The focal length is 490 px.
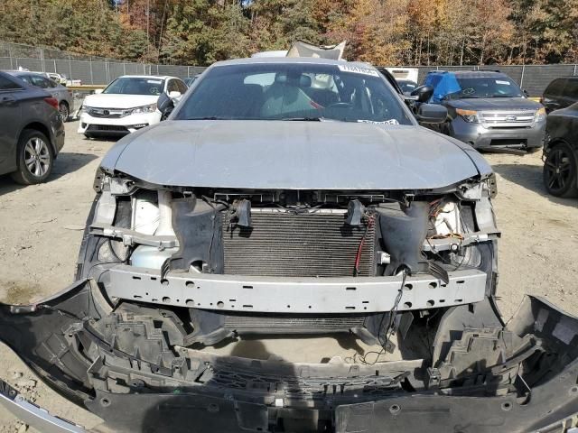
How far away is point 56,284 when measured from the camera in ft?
14.2

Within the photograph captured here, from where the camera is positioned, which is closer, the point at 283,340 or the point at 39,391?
the point at 39,391

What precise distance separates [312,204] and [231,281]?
0.57m

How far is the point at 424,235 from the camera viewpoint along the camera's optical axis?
2.58 m

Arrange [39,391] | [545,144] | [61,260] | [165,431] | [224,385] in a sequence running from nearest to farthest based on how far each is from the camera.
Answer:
[165,431], [224,385], [39,391], [61,260], [545,144]

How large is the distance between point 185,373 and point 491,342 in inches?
57.6

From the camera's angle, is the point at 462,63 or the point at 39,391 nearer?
the point at 39,391

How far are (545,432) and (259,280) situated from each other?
133 centimetres

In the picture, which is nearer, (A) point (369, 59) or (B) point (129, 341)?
(B) point (129, 341)

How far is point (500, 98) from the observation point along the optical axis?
11.4 meters

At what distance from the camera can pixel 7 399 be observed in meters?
1.83

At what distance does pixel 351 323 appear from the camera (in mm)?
2729

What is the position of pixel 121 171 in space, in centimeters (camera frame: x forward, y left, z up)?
(260, 88, 23)

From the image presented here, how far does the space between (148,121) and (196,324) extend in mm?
10202

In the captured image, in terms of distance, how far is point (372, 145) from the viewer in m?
2.78

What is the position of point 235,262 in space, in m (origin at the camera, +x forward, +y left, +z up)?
(2.57, 0.28, -0.24)

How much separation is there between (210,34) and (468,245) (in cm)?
4420

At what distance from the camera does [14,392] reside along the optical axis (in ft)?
6.23

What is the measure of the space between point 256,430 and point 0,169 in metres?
6.58

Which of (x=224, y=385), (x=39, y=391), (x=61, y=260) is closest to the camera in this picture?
(x=224, y=385)

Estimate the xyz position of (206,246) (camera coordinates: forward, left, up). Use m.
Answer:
(2.55, 0.43, -0.16)

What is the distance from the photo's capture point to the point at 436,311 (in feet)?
9.41

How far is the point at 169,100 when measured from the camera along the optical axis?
4652 mm
